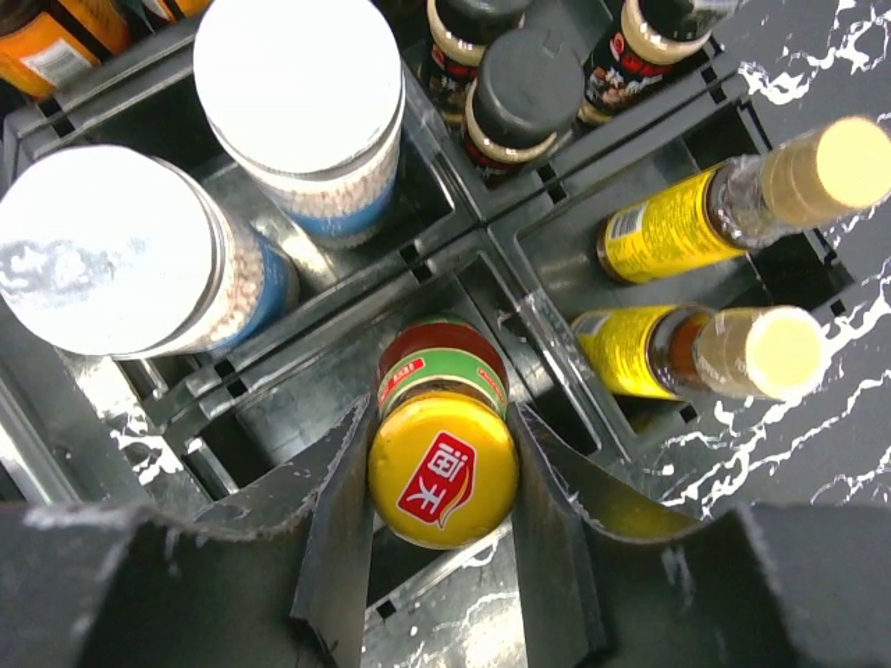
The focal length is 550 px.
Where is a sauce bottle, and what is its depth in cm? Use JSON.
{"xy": [650, 351], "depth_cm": 20.7}
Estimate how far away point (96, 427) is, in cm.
29.0
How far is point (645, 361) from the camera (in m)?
0.21
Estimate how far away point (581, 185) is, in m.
0.23
